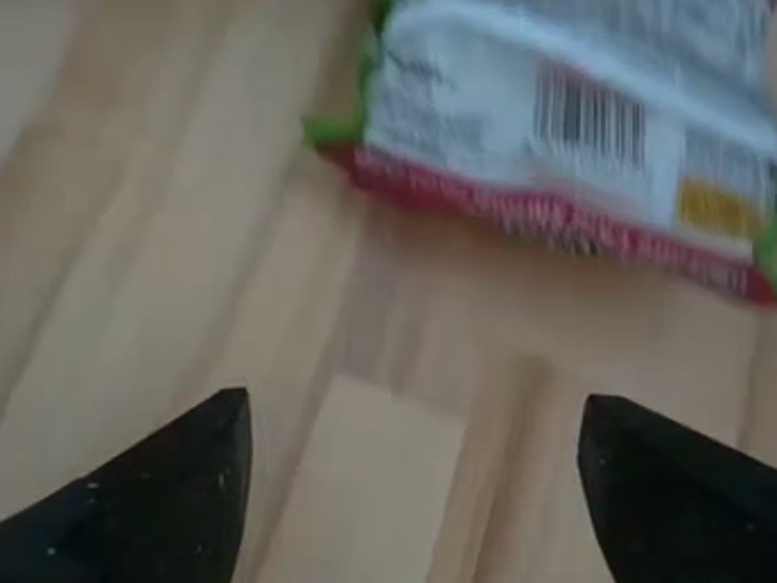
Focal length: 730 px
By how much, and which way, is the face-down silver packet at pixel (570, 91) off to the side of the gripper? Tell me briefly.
42 mm right, approximately.
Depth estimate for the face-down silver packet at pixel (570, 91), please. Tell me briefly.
Estimated at 182 mm.
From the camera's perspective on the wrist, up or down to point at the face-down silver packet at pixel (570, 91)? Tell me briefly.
Go up.
